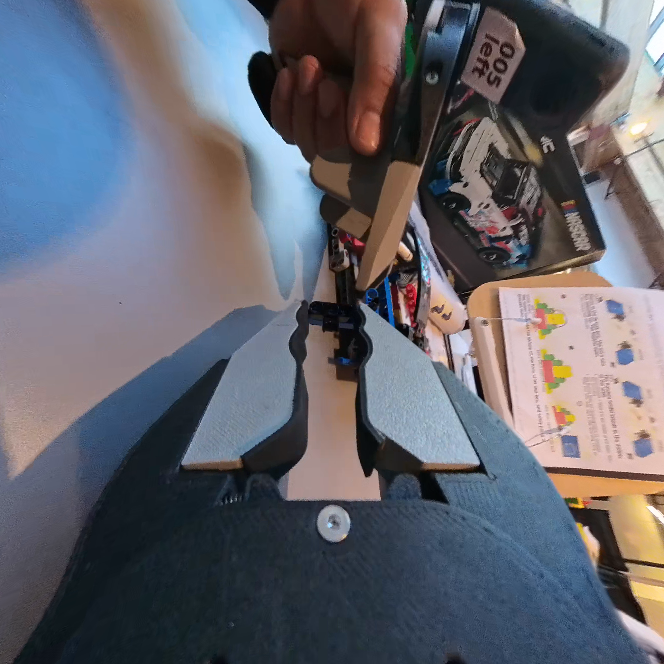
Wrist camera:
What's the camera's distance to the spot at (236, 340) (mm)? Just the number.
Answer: 152
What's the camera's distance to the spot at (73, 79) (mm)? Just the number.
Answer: 116
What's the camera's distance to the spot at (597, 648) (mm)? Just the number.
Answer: 38
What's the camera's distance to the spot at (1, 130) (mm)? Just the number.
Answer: 95
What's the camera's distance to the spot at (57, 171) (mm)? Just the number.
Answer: 105
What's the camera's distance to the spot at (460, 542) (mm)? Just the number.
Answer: 47
